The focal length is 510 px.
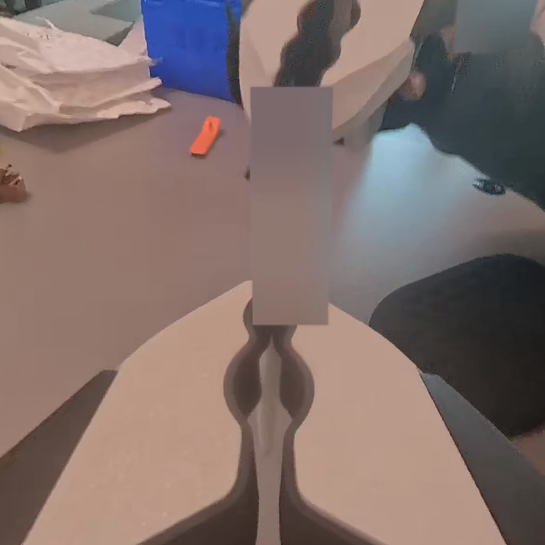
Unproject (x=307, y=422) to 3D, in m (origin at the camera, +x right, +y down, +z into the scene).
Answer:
(0.006, 0.025, 0.082)

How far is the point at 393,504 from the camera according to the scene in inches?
2.65

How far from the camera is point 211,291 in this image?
362 millimetres

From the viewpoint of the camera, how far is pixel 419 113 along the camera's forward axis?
0.328 m

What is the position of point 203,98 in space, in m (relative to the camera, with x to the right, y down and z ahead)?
(-0.083, -0.205, 0.639)

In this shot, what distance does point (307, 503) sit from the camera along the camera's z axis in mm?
68

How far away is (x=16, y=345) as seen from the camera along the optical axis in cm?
30.0

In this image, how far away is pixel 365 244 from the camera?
17.12 inches

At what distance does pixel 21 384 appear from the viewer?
0.278 metres

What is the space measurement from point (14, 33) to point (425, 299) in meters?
0.463

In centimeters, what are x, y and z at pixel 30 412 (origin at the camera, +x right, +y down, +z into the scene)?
(-12.9, 7.6, 26.5)

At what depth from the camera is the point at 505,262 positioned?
40.5cm

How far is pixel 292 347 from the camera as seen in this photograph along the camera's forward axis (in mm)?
102
